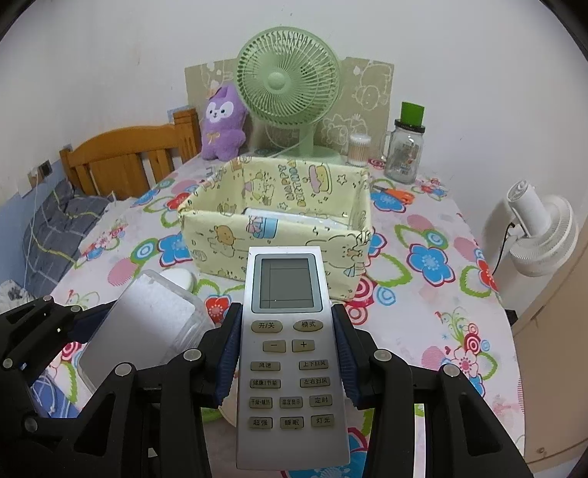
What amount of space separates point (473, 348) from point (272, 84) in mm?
498

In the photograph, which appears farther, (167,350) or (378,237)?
(378,237)

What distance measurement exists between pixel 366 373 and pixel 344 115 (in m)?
0.63

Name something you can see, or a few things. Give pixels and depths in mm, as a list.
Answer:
- purple plush rabbit (224, 121): 539 mm
- pale green desk fan (289, 83): 353 mm
- green lid (413, 114): 401 mm

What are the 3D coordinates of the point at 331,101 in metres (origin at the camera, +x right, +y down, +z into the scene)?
(0.070, -0.252, 0.377)

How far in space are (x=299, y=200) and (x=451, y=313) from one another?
0.862 ft

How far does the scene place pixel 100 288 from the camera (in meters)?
0.26

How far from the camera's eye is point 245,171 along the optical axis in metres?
0.34

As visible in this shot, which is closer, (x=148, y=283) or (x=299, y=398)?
(x=299, y=398)

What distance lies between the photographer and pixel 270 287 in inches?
4.68

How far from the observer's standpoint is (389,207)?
411 mm

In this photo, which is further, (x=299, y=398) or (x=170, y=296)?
(x=170, y=296)

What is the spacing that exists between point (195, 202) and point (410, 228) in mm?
326

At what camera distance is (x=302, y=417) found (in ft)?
0.24

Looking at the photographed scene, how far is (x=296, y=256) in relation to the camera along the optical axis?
5.37 inches

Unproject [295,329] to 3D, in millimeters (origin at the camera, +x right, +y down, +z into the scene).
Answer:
(1, 41, 101)

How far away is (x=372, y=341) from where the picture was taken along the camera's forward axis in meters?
0.09

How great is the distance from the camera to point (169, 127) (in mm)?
622
